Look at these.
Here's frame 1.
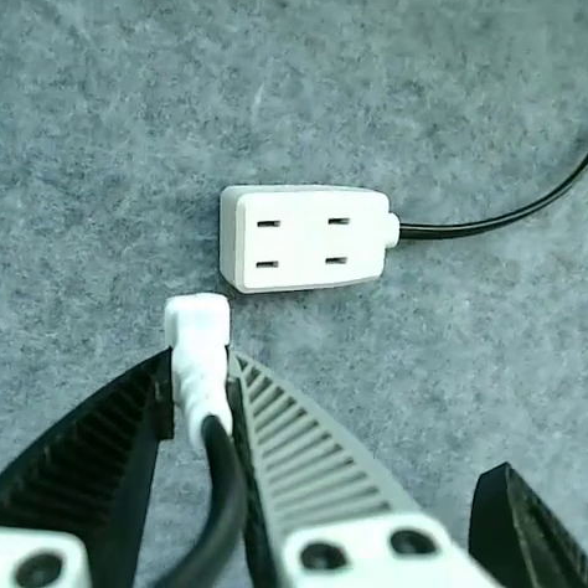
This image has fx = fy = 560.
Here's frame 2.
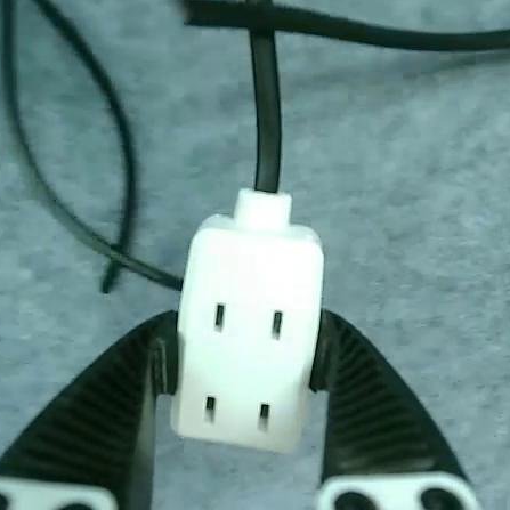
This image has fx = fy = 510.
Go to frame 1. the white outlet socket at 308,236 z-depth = 17.3 centimeters
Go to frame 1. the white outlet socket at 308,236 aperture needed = 3.2 centimeters
